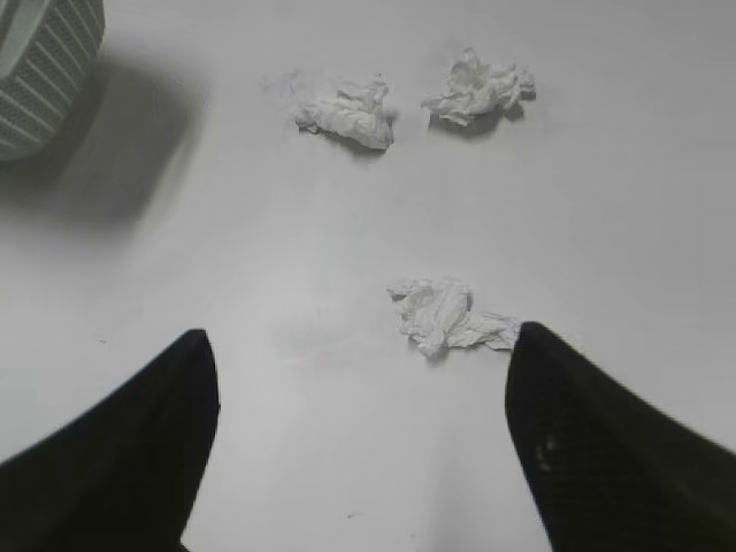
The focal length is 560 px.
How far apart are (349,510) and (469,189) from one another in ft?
0.65

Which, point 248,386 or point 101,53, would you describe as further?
point 101,53

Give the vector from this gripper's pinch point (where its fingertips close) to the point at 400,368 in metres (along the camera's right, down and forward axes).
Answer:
(0.018, 0.038, 0.192)

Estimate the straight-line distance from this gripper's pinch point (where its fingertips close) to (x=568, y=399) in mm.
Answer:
45

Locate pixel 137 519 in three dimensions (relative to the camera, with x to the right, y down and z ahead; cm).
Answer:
(-3.4, 3.8, 8.2)

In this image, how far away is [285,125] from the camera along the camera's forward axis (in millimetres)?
386

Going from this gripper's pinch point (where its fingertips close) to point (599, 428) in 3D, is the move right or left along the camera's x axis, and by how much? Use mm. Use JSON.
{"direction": "right", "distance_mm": 34}

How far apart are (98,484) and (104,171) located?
359 millimetres

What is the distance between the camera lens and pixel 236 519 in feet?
0.96

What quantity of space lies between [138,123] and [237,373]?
0.20 meters

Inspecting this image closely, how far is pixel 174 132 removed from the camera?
0.39m

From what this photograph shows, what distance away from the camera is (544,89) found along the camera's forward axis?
1.237 ft

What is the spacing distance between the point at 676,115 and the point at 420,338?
21.7 centimetres

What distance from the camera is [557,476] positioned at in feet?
0.32

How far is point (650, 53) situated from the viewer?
1.245ft

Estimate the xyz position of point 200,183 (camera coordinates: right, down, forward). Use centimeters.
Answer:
(-11.3, -4.8, 37.5)

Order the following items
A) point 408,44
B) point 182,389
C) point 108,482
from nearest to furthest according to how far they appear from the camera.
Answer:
point 108,482
point 182,389
point 408,44

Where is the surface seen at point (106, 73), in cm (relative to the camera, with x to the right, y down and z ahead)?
(-19.5, -13.5, 42.1)

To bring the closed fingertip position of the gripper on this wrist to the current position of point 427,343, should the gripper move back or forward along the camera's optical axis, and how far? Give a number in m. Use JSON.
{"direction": "forward", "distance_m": 0.193}

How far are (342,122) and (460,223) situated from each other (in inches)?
4.20

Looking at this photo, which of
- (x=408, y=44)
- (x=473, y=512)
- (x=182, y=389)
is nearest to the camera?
(x=182, y=389)

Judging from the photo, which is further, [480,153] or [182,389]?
[480,153]

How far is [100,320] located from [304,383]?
0.440 feet

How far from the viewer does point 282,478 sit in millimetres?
298

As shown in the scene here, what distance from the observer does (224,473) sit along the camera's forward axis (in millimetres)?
303

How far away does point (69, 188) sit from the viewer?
1.261 feet

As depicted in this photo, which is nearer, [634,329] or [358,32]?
[634,329]
